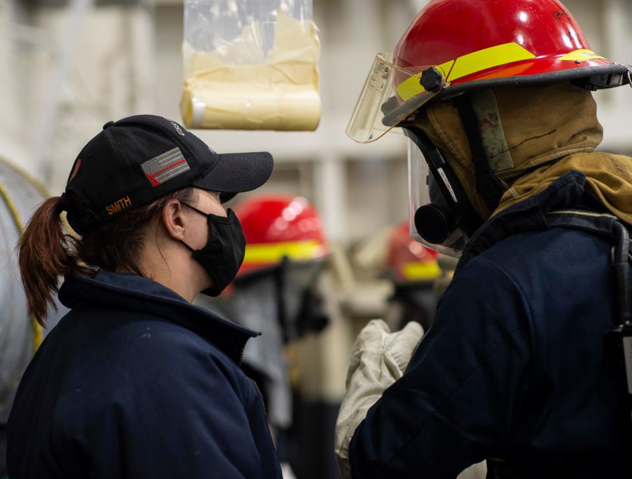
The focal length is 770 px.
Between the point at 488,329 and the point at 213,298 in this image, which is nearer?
the point at 488,329

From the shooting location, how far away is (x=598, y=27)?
9.53 metres

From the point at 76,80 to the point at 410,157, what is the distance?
6.21 m

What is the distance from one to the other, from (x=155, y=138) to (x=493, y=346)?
0.87m

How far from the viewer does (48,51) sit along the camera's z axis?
6160 millimetres

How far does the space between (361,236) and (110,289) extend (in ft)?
26.3

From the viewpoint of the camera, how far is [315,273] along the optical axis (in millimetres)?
5523

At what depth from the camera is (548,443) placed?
1522 millimetres

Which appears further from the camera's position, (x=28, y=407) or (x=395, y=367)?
(x=395, y=367)

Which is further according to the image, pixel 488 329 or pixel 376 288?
pixel 376 288

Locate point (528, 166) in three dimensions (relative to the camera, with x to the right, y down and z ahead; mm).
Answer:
(499, -172, 1812)

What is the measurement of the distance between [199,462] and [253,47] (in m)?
1.26

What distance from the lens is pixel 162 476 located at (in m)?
1.45

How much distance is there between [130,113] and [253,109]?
590 centimetres

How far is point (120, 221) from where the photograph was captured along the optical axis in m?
1.74

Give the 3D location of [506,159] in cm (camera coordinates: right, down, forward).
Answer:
(45, -19, 183)

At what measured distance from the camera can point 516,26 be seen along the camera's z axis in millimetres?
1891

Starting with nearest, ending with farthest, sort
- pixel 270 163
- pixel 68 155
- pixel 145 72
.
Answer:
pixel 270 163 < pixel 68 155 < pixel 145 72

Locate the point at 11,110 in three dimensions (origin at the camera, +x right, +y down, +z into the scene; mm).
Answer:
(-2734, -1159, 6918)

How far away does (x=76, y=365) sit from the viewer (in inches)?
61.2

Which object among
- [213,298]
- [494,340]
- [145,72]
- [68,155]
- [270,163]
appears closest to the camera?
[494,340]

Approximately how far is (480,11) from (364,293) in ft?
23.0

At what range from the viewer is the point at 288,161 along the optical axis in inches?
373
